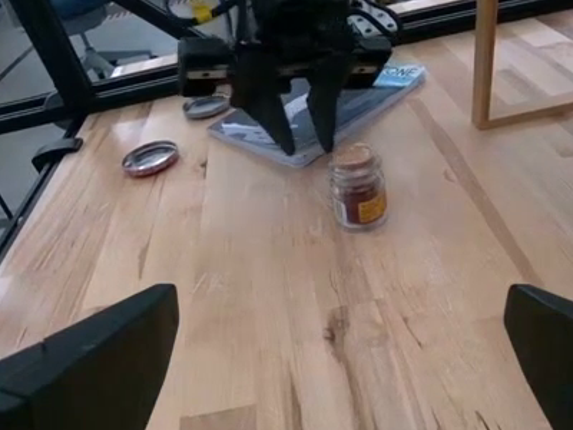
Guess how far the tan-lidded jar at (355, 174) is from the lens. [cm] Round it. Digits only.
33

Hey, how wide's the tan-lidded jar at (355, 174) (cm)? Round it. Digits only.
4

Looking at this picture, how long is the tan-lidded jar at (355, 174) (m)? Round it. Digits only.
0.06

